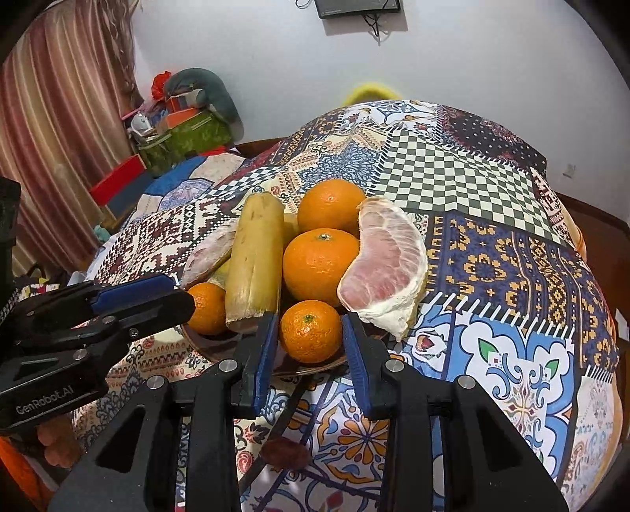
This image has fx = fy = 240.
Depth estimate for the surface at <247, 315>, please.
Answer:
5.4 inches
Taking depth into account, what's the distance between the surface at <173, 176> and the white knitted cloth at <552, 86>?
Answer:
I'd need a view that shows the white knitted cloth, and this one doesn't.
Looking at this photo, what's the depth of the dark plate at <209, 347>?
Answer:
5.8 inches
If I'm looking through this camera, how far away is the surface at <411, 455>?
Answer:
1.6 inches
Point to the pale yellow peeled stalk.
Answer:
<256, 252>
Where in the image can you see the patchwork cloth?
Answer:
<512, 276>
